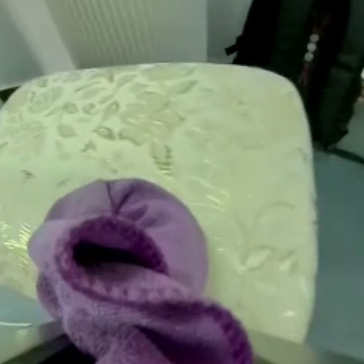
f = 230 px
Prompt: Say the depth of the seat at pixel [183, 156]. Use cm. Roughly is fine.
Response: 16 cm.

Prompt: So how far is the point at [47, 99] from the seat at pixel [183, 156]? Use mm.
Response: 162 mm.

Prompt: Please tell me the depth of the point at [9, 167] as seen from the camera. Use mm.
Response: 163 mm.

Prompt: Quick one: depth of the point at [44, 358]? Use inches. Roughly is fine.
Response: 2 in.

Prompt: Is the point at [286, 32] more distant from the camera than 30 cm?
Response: Yes.

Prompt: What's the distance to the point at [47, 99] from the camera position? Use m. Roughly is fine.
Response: 0.20 m.

